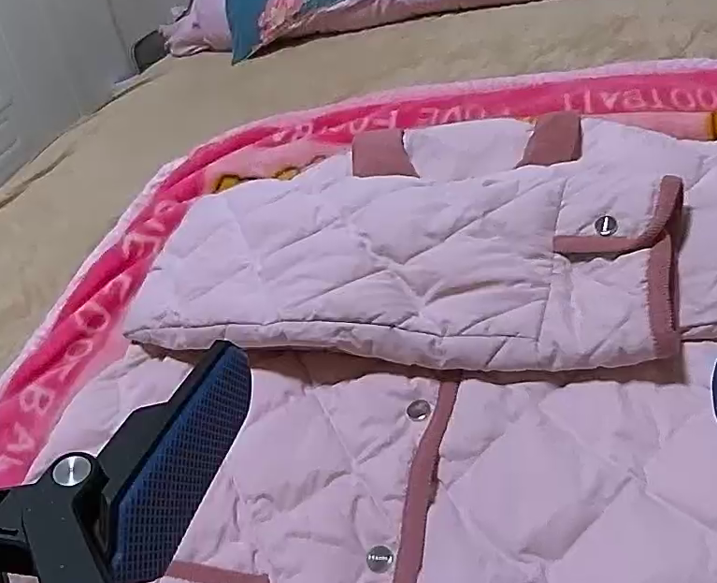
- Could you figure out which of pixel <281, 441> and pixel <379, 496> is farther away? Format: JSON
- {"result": "pixel <281, 441>"}
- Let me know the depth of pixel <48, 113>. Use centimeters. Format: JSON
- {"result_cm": 230.9}
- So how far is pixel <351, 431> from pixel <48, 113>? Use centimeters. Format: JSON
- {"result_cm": 259.7}
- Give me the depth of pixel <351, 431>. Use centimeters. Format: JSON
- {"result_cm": 33.4}
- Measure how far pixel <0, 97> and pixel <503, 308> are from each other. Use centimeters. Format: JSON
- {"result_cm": 251.1}
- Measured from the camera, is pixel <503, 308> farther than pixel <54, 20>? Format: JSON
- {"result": false}
